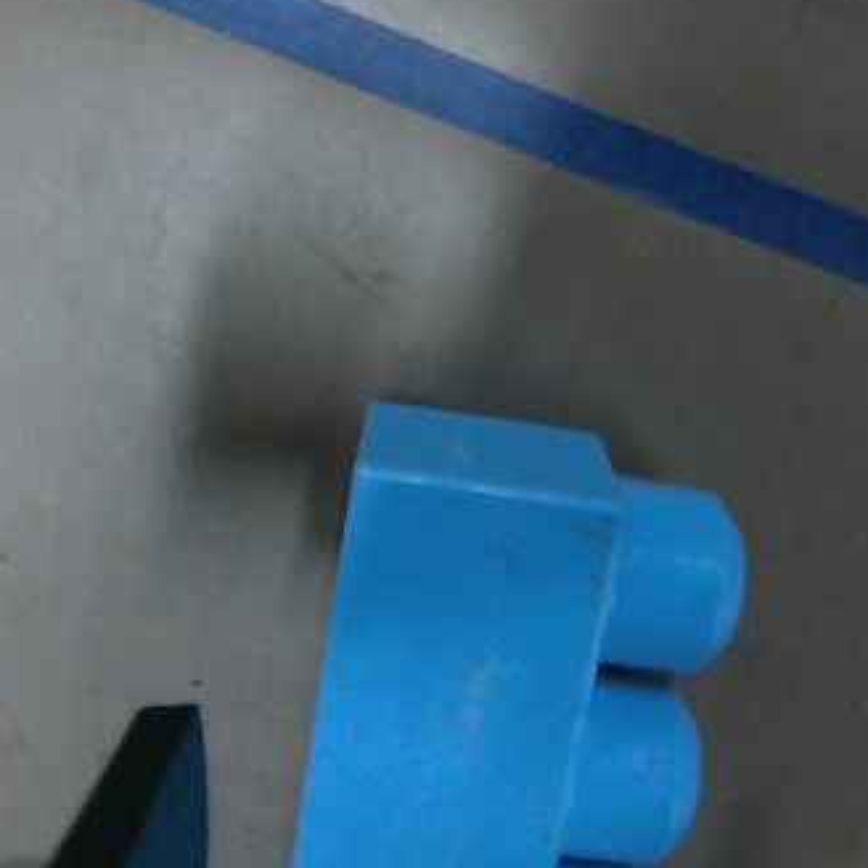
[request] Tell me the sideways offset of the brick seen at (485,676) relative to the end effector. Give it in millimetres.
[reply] Around 13 mm left.
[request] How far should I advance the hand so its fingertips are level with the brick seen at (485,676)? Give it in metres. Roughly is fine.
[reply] 0.01 m forward.
